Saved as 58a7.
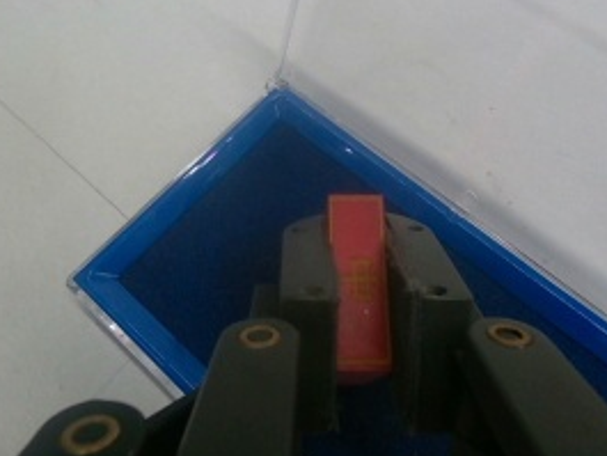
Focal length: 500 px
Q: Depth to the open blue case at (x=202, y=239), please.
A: 13.7 cm.
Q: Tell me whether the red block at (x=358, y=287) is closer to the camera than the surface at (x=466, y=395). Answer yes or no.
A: No.
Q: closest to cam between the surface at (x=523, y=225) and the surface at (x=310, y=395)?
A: The surface at (x=310, y=395).
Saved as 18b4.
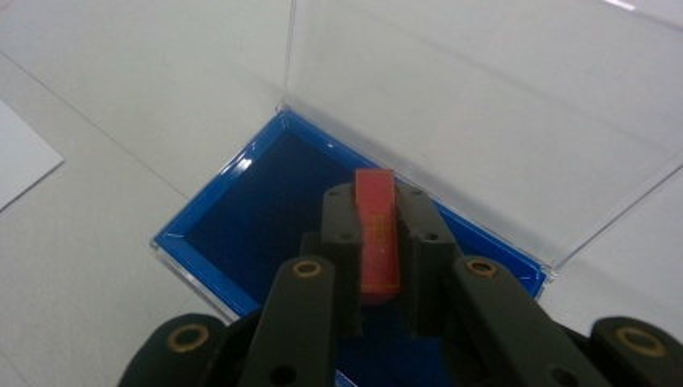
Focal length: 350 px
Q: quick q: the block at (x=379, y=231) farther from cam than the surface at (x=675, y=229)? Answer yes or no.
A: No.
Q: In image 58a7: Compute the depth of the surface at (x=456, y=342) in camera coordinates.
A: 7.5 cm.
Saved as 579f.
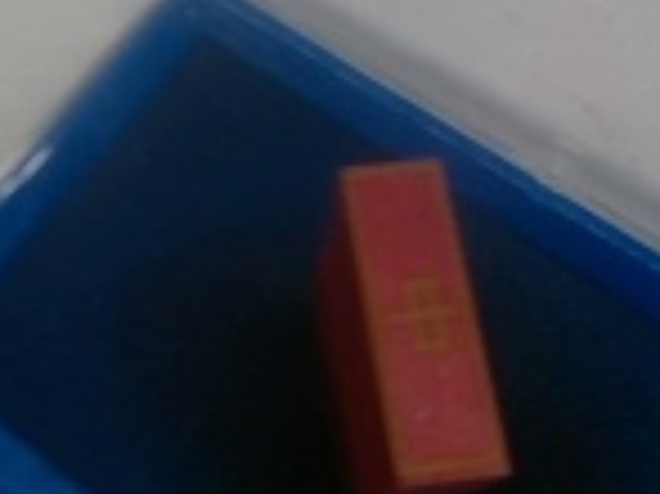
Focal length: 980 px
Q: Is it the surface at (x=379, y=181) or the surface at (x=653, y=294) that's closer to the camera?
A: The surface at (x=379, y=181).
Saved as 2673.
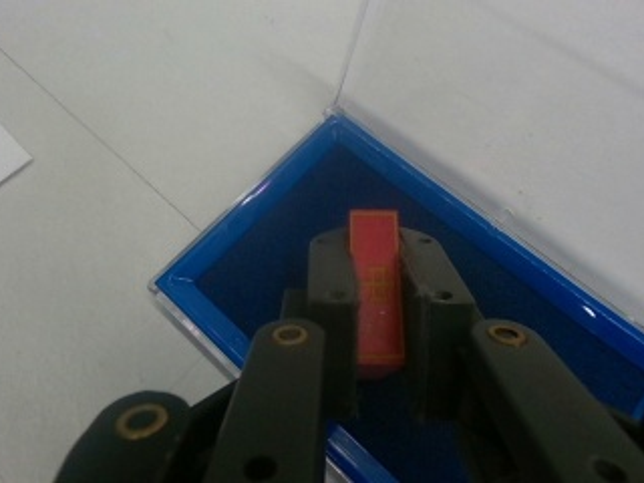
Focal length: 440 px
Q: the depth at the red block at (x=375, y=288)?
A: 9.3 cm.
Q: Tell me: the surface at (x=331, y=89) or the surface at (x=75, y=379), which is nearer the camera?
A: The surface at (x=75, y=379).
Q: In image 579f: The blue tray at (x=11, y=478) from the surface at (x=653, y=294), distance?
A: 9.3 cm.
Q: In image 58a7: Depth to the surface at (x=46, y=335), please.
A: 14.5 cm.
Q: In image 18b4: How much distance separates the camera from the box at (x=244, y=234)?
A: 14.3 cm.
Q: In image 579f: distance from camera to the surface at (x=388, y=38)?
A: 17.5 cm.
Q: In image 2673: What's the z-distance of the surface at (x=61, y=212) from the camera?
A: 16.0 cm.
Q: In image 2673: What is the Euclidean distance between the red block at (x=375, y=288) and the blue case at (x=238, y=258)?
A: 5.6 cm.
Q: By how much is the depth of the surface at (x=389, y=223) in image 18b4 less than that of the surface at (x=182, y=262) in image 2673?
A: 3.9 cm.
